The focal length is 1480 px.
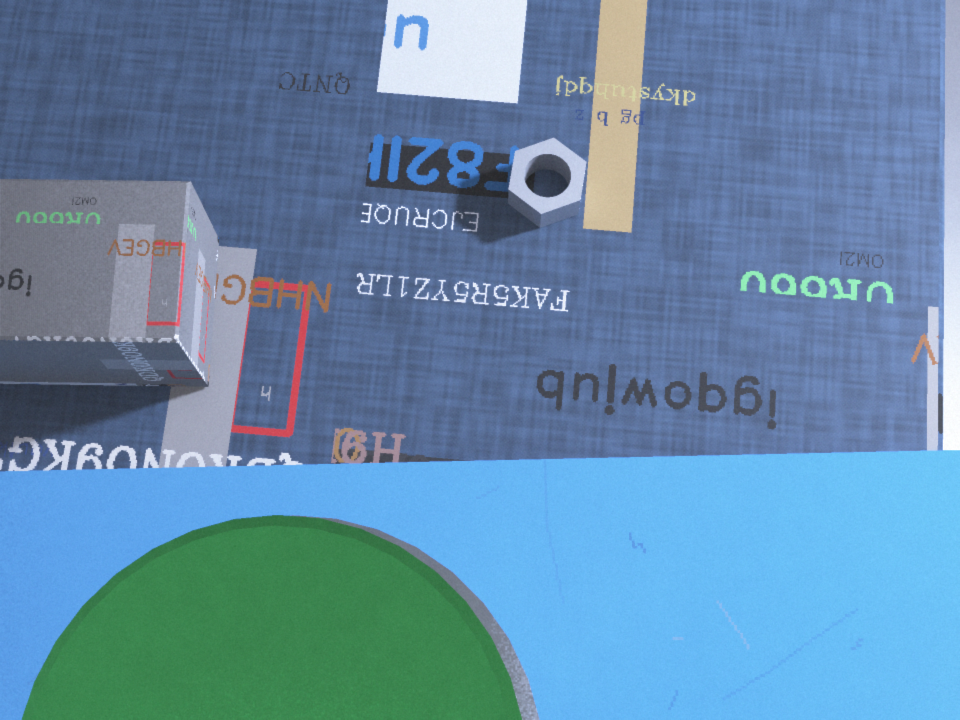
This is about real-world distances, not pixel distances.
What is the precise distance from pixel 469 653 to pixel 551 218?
19.8 centimetres

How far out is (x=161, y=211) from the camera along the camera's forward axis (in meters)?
0.36

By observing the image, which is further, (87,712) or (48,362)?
(48,362)

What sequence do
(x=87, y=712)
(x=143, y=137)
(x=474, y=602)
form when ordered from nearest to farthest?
(x=87, y=712) < (x=474, y=602) < (x=143, y=137)

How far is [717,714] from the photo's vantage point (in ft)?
1.18

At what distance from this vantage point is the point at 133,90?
0.41 metres

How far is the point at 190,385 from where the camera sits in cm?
38.6

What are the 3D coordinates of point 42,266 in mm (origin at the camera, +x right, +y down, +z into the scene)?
(-105, -22, 354)

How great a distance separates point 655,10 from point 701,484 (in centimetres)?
13.7

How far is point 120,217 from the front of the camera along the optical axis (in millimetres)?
358

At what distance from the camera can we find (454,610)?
21.8 centimetres

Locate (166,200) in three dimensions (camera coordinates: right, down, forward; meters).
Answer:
(-0.076, -0.039, 0.359)

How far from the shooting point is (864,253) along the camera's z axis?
0.40 meters

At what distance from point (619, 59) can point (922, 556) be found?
0.16m

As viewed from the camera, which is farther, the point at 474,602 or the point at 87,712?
the point at 474,602

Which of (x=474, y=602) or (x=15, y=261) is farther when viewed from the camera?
(x=15, y=261)

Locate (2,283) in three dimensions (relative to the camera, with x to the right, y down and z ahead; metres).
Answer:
(-0.114, -0.018, 0.353)

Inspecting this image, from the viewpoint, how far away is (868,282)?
395 millimetres

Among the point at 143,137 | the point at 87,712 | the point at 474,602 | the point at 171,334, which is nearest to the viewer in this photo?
the point at 87,712

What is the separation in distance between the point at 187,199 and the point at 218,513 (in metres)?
0.08

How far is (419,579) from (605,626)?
157 millimetres

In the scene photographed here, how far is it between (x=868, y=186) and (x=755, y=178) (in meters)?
0.03

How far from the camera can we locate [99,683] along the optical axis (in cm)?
21.5
